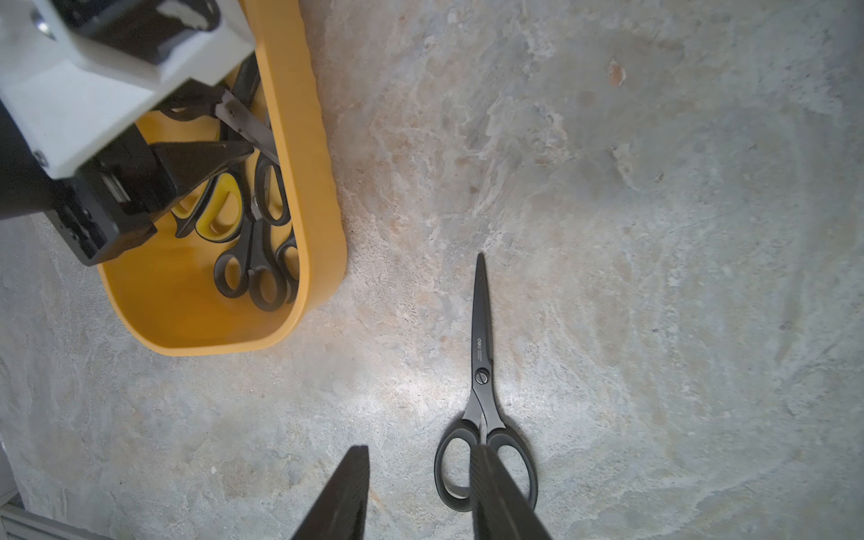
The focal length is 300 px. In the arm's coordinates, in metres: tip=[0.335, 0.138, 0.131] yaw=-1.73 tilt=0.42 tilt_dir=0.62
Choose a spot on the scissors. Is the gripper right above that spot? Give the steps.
Scissors: pixel (502, 435)
Where the gripper would land: (472, 336)
Offset right in the image: about 0.023 m
Offset up in the image: about -0.062 m
Image right, in the arm's axes = (cos(yaw), sin(yaw)) = (cos(-1.73), sin(-1.73)) = (-0.159, -0.987)
Image up, in the arm's axes = (-sin(yaw), cos(yaw)) = (0.987, -0.159)
Move = offset right * image right + offset up * image up = 0.023 * (-0.159, -0.987) + (-0.062) * (0.987, -0.159) = (-0.065, -0.013) m
Goal = tip + move = (0.335, 0.138) + (-0.065, -0.013) = (0.270, 0.125) m
Length of the move = sqrt((-0.065)^2 + (-0.013)^2) = 0.066 m
Lined up (within 0.02 m)? 0.066 >= 0.02, so no
